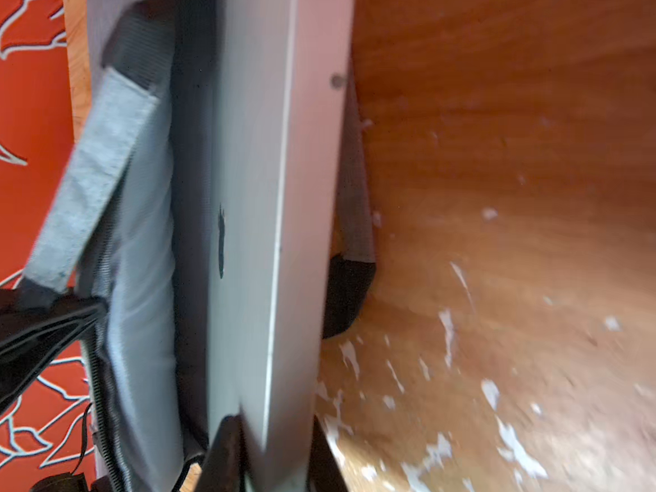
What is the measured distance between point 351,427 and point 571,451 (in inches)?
4.12

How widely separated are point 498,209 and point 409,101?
5.6 cm

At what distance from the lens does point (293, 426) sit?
2.60 inches

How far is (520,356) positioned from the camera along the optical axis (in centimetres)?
15.7

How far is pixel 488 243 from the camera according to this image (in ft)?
0.52

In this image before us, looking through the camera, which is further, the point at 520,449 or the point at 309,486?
the point at 520,449

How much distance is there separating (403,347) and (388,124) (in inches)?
3.88

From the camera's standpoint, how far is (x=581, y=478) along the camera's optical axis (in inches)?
5.93

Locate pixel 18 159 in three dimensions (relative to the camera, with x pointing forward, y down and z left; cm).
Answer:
(55.2, -13.3, 51.4)

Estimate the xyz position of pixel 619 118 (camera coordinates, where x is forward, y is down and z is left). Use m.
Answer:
(0.127, -0.036, -0.087)

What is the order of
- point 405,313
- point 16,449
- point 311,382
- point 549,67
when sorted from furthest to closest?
point 16,449, point 405,313, point 549,67, point 311,382

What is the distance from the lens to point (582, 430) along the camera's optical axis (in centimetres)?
14.8

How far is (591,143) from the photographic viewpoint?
13.2cm

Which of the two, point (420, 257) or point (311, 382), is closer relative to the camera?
point (311, 382)

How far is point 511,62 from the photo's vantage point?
142 millimetres

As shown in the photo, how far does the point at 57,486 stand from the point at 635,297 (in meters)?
0.54

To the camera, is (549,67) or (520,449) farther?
(520,449)

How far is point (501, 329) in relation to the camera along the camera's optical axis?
0.524ft

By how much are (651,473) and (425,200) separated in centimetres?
10.7

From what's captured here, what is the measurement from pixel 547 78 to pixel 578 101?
0.01m

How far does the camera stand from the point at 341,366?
22.0 centimetres

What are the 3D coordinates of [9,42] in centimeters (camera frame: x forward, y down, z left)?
(51.7, -30.2, 50.8)

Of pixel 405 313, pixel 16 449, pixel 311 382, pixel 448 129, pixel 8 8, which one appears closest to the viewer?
pixel 311 382
